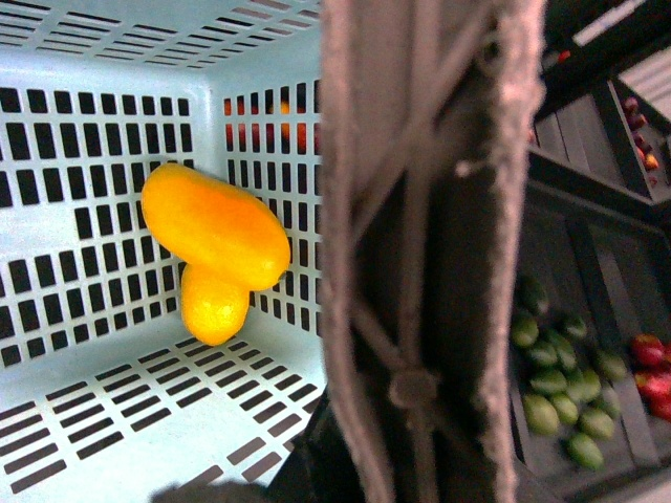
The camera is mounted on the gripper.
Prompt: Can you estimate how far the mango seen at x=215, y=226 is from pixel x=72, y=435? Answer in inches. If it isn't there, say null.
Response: Close to 5.8 inches.

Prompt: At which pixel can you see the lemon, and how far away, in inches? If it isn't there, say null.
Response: x=214, y=304, 12.1 inches

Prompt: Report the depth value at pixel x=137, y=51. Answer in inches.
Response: 9.5 inches.

